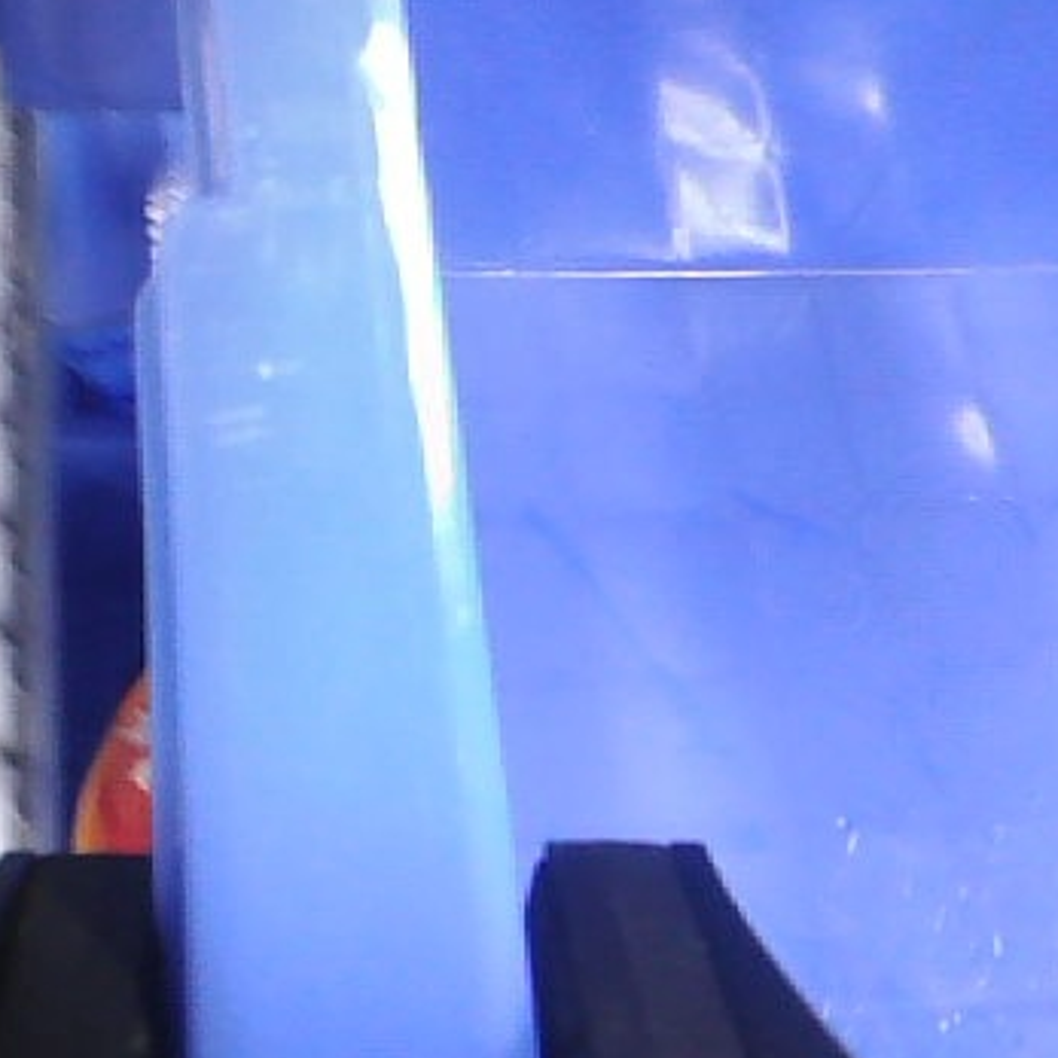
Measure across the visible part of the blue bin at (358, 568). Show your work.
Real size ≈ 2.1 cm
Edge pixels: (150, 583), (472, 560)
Size in pixels = √((472 - 150)² + (583 - 560)²) = 323 px
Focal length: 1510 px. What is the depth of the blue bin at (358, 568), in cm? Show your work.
Depth = focal length · real size / size in pixels = 1510 · 2.1 / 323 = 9.8 cm
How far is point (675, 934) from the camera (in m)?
0.09
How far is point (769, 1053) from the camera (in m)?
0.08
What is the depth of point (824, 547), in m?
0.31
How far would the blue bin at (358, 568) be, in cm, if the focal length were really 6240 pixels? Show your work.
Depth = focal length · real size / size in pixels = 6240 · 2.1 / 323 = 40.6 cm
